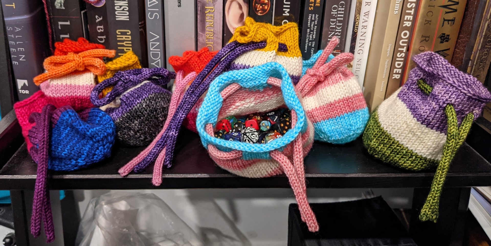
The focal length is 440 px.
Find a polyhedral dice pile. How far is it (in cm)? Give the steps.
Pixel: (255, 127)
Edge pixels: (214, 133), (290, 122)
Span in pixels = sqrt((290 - 214)^2 + (133 - 122)^2) = 77 px
Actual span ≈ 9.3 cm
Depth = focal length * actual span / span in pixels = 440 * 9.3 / 77 = 53.1 cm
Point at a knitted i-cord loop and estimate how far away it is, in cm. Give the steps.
Pixel: (187, 105)
Edge pixels: (125, 174), (237, 43)
Span in pixels = sqrt((237 - 125)^2 + (174 - 43)^2) = 172 px
Actual span ≈ 20.8 cm
Depth = focal length * actual span / span in pixels = 440 * 20.8 / 172 = 53.2 cm
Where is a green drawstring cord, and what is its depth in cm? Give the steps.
Pixel: (446, 156)
Edge pixels: (432, 220), (453, 106)
Span in pixels = sqrt((453 - 432)^2 + (220 - 106)^2) = 116 px
Actual span ≈ 12.8 cm
Depth = focal length * actual span / span in pixels = 440 * 12.8 / 116 = 48.6 cm
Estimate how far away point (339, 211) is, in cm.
68.2
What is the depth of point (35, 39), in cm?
56.0
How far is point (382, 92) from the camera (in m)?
0.601
